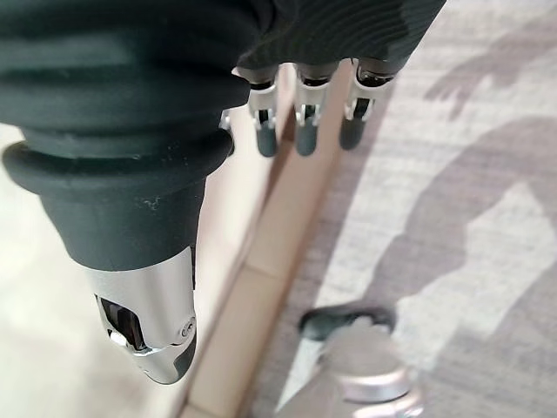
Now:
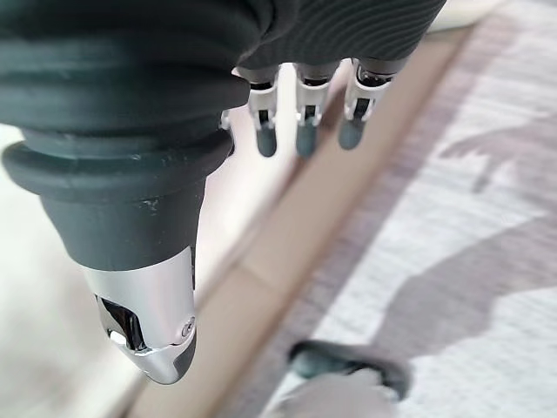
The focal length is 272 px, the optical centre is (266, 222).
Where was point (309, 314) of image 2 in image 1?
[308, 288]
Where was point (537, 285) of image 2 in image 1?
[478, 219]
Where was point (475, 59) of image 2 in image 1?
hidden
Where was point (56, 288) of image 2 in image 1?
hidden
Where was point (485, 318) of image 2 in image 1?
[444, 254]
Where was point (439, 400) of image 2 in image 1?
[420, 326]
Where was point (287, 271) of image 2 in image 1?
[284, 262]
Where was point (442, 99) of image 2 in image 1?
hidden
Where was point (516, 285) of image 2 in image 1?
[462, 223]
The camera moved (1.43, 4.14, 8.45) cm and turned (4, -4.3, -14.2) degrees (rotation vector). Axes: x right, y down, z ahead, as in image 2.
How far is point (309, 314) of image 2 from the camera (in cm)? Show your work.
Same point in image 1: (308, 288)
Lens distortion: small
Without the rotation = (308, 288) rotated by (-4, 4.3, 14.2) degrees = (310, 320)
Disparity in y = 320 − 314 = 6 px, too small to triangulate
Depth by eye ≈ 54.0 cm
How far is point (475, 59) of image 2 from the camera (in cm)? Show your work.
Same point in image 1: hidden, so can't triangulate
Depth by eye ≈ 66.3 cm
